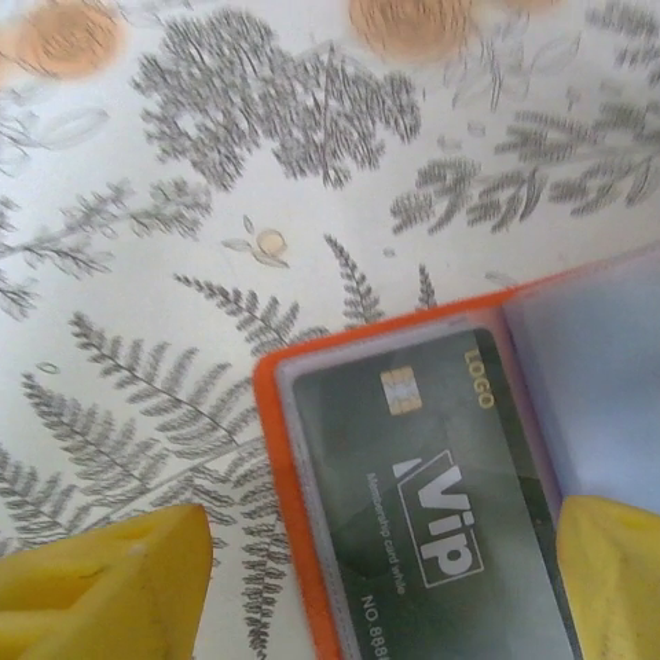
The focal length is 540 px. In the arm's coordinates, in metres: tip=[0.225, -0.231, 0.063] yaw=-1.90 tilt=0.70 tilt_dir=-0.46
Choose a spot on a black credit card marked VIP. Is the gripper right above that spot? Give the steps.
Black credit card marked VIP: at (440, 510)
Spot straight below the gripper: (366, 508)
Gap right in the picture: about 0.018 m
Gap up in the picture: about -0.001 m
Picture right, in the arm's axes = (cos(yaw), sin(yaw)) = (cos(-1.90), sin(-1.90)) = (-0.323, -0.946)
Picture up, in the arm's axes = (-sin(yaw), cos(yaw)) = (0.946, -0.323)
Move = gap right * picture right + gap up * picture up = 0.018 * (-0.323, -0.946) + (-0.001) * (0.946, -0.323) = (-0.007, -0.017) m
Target = tip + move = (0.225, -0.231) + (-0.007, -0.017) = (0.218, -0.248) m
Length of the move = sqrt((-0.007)^2 + (-0.017)^2) = 0.018 m
Lined up (within 0.02 m)? 0.018 < 0.02, so yes
